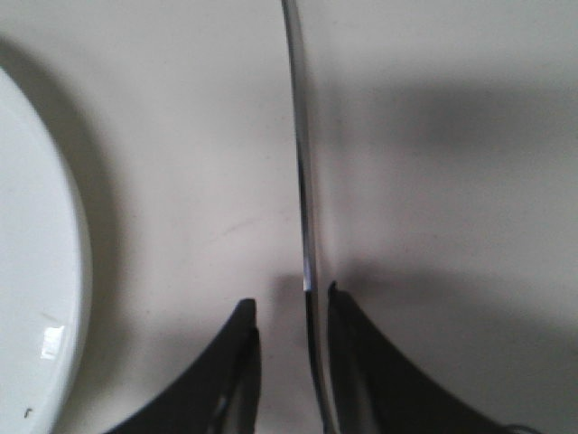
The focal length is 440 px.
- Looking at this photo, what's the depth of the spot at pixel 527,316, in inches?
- 5.2 inches
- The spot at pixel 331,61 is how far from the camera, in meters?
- 0.146 meters
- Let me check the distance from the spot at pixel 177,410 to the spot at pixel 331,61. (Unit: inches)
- 4.5 inches
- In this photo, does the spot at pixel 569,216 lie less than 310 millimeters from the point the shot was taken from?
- yes
